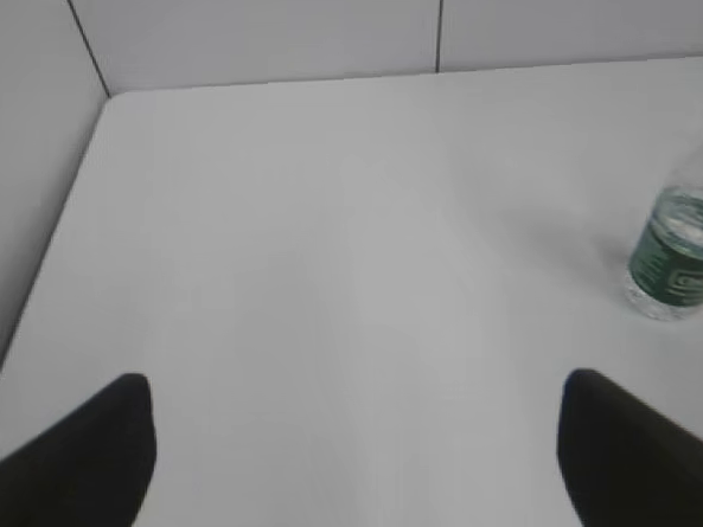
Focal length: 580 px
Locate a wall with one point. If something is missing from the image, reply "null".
(12, 156)
